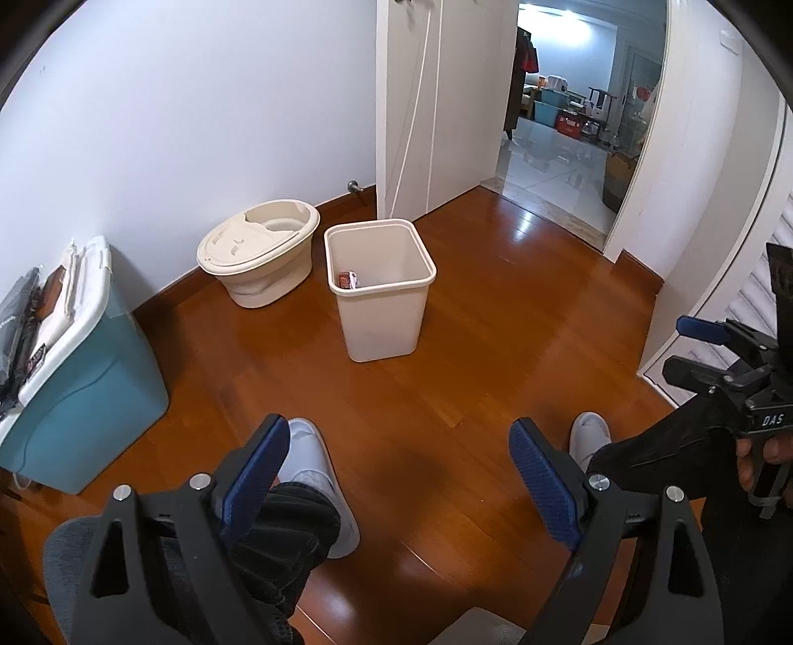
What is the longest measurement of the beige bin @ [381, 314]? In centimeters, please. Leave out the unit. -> 32.4
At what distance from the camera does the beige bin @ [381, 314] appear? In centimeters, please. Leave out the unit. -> 60.3
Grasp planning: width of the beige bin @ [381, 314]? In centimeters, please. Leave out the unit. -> 18.2
